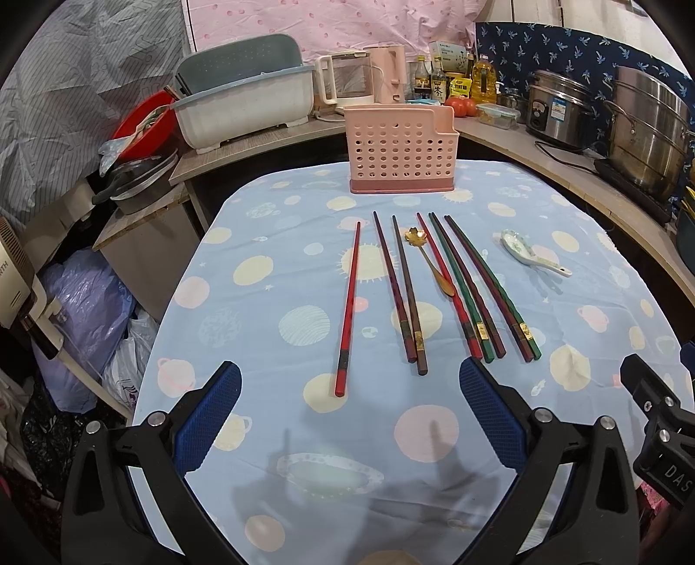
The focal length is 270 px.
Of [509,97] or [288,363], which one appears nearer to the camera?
[288,363]

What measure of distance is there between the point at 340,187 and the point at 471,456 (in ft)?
1.424

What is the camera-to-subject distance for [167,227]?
0.605 m

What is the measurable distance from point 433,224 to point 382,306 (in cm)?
16.1

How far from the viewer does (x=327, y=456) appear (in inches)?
6.27

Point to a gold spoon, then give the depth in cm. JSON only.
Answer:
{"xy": [427, 259], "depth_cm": 29.9}

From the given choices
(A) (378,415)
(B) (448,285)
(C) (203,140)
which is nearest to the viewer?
(A) (378,415)

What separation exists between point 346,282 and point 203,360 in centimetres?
16.7

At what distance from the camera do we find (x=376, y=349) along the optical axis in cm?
22.1

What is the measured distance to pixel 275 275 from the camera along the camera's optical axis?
300 mm

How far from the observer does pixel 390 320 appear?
24.3cm

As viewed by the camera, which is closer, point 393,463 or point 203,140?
point 393,463

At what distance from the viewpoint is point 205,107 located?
0.495 meters

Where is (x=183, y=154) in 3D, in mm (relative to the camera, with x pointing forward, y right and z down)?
(655, -516, -400)

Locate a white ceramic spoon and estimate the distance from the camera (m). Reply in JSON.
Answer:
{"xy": [528, 255], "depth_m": 0.286}

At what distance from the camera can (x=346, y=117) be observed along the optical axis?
346 millimetres

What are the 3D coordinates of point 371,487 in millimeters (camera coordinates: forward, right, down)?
(140, 16, 138)

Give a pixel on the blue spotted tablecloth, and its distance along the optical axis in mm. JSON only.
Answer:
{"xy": [259, 330], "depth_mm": 244}

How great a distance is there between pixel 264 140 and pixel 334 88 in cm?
30.2

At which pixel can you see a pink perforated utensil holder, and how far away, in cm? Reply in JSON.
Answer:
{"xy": [402, 151], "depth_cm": 37.7}

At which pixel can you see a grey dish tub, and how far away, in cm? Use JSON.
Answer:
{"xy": [242, 105], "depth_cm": 54.0}

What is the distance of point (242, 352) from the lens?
8.96 inches
